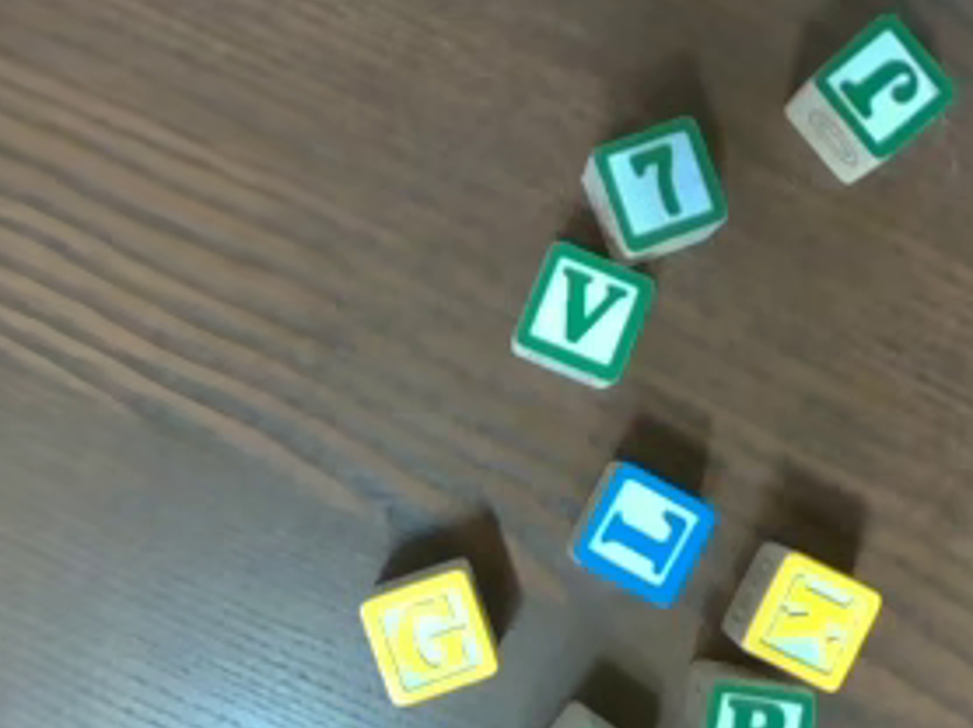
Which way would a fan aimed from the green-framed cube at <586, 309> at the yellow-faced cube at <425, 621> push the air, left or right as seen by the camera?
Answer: left
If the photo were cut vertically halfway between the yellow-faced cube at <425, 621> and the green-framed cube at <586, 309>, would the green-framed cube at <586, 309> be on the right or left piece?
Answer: right
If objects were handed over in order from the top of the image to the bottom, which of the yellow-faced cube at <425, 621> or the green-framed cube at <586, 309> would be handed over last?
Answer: the yellow-faced cube
